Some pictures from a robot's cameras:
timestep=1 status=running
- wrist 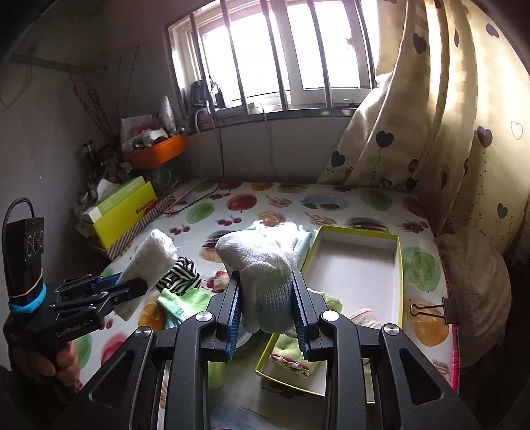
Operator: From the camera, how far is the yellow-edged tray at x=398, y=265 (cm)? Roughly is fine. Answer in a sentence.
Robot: It's roughly 28 cm from the lens.
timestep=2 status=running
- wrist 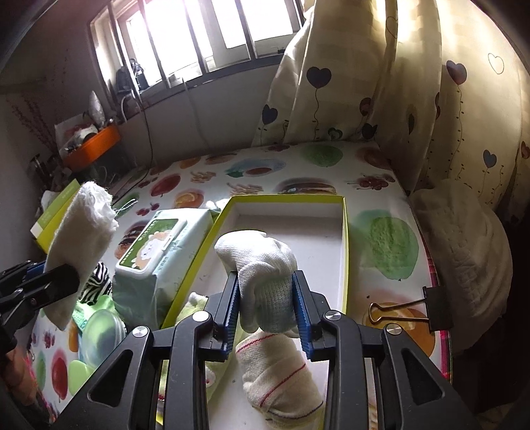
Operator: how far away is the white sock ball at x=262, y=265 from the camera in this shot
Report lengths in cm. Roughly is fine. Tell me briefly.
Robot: Around 10 cm.
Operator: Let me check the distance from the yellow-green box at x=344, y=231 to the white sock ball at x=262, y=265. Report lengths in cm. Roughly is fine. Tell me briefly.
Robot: Best guess: 13 cm.
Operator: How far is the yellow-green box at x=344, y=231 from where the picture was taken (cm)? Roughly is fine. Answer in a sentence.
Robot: The yellow-green box at x=344, y=231 sits about 20 cm away.
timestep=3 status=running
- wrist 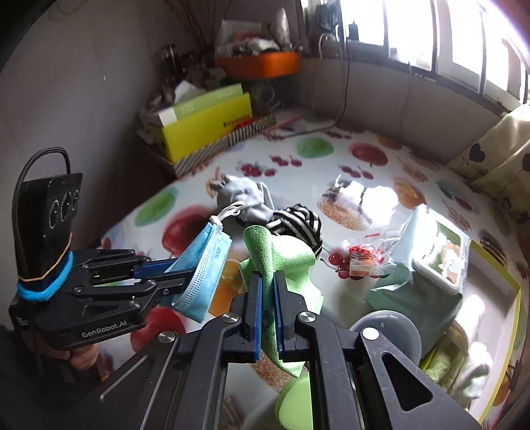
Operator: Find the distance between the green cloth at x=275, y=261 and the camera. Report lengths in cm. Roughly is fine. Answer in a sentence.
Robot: It's 12 cm away.
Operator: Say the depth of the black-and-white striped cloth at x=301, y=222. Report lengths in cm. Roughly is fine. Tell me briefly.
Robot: Roughly 23 cm from the viewpoint.
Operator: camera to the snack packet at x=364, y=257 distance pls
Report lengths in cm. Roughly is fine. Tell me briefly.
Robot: 20 cm.
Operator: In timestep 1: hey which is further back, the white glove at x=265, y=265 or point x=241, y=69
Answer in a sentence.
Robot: That would be point x=241, y=69.
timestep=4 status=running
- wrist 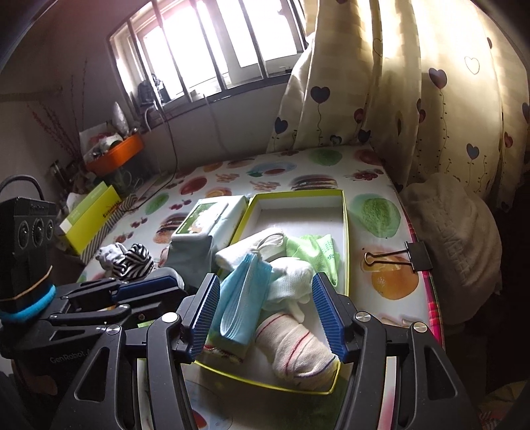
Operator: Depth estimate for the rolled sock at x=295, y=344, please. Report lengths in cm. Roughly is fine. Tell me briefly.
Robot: Estimated at 15 cm.
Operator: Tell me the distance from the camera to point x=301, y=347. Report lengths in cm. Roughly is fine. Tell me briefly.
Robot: Around 14 cm.
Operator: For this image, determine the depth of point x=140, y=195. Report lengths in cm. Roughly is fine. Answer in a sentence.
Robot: Its depth is about 64 cm.
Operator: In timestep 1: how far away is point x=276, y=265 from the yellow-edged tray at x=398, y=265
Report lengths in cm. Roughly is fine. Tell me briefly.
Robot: About 28 cm.
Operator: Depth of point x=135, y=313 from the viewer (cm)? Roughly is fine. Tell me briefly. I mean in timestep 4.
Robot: Close to 10 cm.
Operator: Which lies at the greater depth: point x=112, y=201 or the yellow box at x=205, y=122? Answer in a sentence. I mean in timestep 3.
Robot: Point x=112, y=201 is the farther one.
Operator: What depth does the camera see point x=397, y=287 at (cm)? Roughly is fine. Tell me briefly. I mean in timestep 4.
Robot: About 19 cm.
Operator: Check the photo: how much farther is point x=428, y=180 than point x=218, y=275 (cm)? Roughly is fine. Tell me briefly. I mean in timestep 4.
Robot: 24 cm, approximately.
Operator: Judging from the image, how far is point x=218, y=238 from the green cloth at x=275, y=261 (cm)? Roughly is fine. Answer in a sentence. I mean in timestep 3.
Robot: The distance is about 7 cm.
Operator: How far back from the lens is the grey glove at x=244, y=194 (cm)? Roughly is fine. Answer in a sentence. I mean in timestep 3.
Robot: I'd say 27 cm.
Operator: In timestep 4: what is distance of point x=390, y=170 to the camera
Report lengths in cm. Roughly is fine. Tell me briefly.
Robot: About 52 cm from the camera.
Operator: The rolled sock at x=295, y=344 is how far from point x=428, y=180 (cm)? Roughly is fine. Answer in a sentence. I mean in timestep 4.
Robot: I'd say 65 cm.
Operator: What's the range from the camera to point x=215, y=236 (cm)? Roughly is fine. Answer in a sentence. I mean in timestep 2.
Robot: It's 24 cm away.
